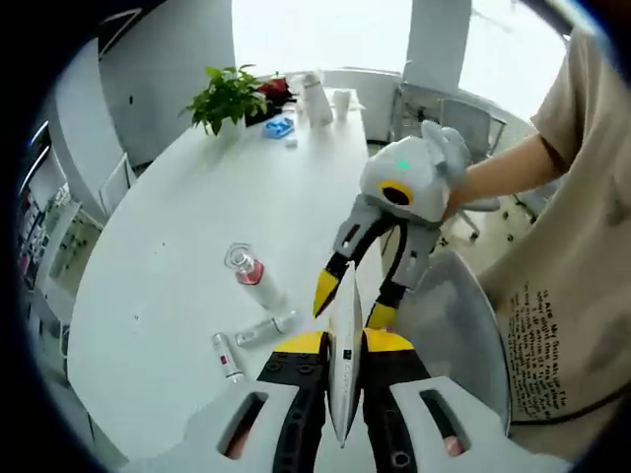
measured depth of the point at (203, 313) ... 34.5 centimeters
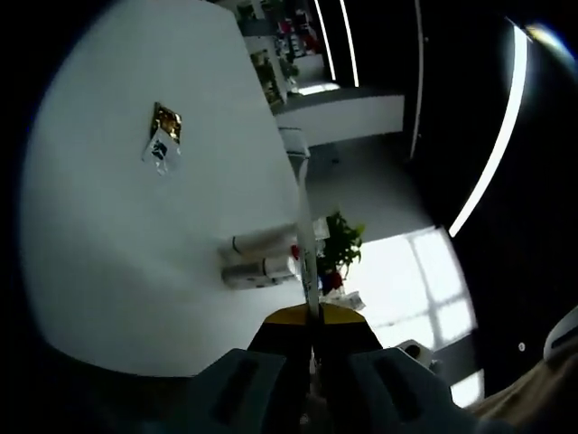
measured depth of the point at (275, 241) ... 29.2 centimeters
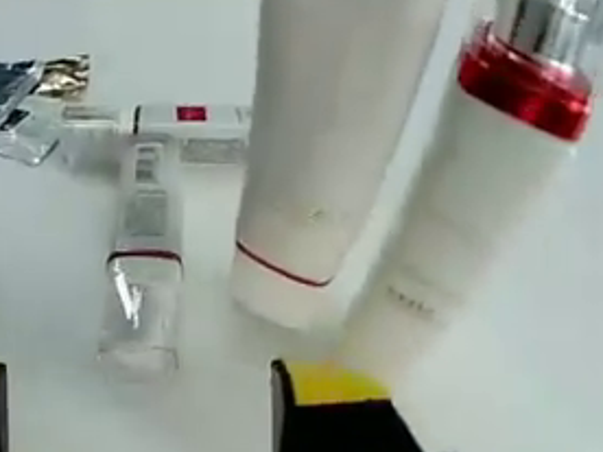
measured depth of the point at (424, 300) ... 14.1 centimeters
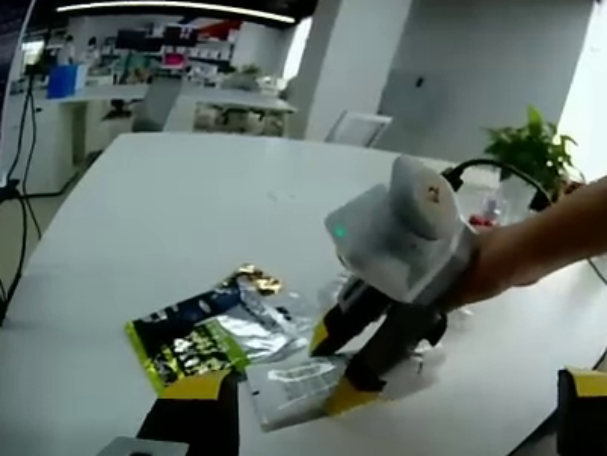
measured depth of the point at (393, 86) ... 340.7 centimeters
